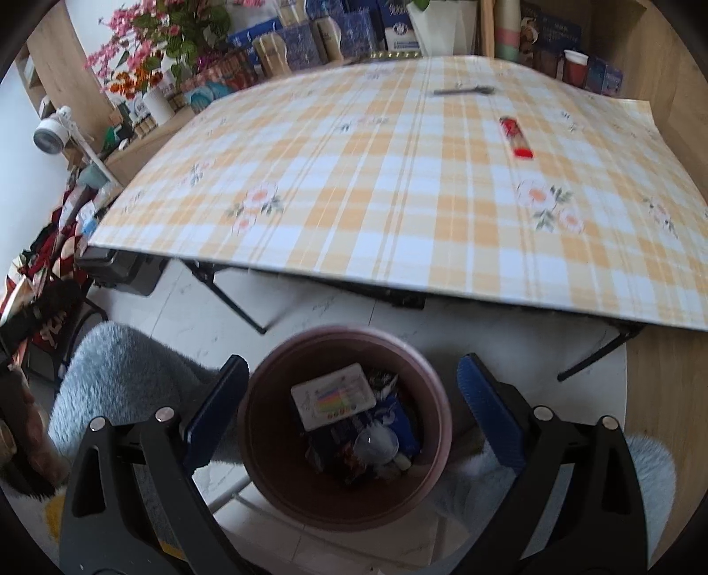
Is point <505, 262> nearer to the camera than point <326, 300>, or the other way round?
point <505, 262>
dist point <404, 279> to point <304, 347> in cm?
roughly 21.7 centimetres
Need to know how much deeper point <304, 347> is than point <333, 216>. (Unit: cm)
roughly 12.8 centimetres
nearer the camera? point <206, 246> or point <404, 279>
point <404, 279>
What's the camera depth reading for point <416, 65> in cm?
roughly 42.4 centimetres
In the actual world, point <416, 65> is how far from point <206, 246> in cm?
roughly 53.4 centimetres
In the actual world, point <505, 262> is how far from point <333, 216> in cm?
roughly 13.9 centimetres
